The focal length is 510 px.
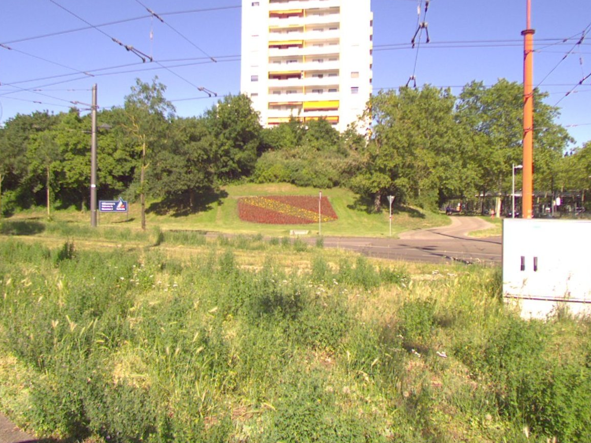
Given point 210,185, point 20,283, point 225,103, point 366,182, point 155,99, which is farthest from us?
point 225,103

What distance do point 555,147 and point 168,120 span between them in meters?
58.8

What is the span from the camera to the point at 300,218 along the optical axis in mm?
45324

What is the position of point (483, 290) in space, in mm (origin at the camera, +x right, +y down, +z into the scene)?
(2728, 973, 7680)

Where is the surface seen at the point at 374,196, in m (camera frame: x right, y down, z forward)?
(8.04, -2.56, 52.82)

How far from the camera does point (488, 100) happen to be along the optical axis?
236 feet

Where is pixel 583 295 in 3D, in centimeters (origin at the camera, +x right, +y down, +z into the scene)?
(383, 95, 710)

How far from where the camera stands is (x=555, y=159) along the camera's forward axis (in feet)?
236

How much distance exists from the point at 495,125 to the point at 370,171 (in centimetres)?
3429

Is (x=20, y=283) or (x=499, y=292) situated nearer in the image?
(x=20, y=283)

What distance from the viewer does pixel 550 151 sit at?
2711 inches

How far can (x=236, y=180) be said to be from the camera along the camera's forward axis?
54472 mm

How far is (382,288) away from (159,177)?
43176 millimetres

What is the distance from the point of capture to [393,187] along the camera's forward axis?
48779mm

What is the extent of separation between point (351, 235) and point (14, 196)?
184 feet

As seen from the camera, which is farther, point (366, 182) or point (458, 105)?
point (458, 105)

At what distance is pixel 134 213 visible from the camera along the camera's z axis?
5160cm

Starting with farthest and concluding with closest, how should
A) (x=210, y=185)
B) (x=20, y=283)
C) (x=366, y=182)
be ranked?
(x=210, y=185), (x=366, y=182), (x=20, y=283)

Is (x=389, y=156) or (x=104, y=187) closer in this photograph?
(x=389, y=156)

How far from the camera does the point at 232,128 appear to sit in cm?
5270

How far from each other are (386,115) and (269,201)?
1357cm

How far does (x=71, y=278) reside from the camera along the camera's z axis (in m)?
8.09

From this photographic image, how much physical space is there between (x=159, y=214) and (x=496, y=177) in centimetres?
5399
